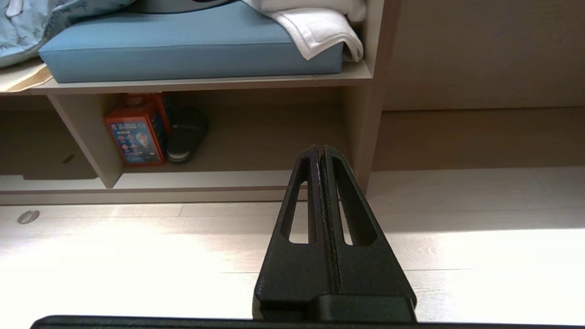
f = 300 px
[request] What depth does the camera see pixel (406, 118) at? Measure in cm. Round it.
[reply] Around 129 cm.
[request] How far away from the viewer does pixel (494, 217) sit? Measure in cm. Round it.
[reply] That's 91 cm.
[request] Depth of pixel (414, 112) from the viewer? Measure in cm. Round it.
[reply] The depth is 131 cm.
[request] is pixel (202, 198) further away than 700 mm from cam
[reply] Yes
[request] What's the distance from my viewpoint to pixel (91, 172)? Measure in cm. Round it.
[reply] I'd estimate 101 cm.
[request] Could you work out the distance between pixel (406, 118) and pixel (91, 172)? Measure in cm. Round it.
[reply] I get 123 cm.
